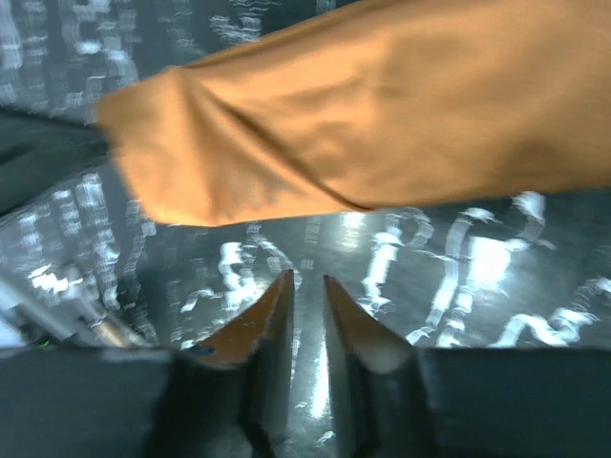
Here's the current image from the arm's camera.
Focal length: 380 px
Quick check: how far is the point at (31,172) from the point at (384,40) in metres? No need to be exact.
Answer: approx. 0.16 metres
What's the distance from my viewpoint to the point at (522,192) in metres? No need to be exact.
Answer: approx. 0.15 metres
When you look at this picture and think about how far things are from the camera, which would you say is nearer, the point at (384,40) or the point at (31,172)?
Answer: the point at (384,40)
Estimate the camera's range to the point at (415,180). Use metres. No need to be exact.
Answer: approx. 0.16 metres
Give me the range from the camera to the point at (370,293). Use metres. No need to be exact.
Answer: approx. 0.21 metres
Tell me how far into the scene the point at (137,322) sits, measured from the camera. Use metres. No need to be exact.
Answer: approx. 0.36 metres
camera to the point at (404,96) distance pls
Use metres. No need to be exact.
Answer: approx. 0.14 metres
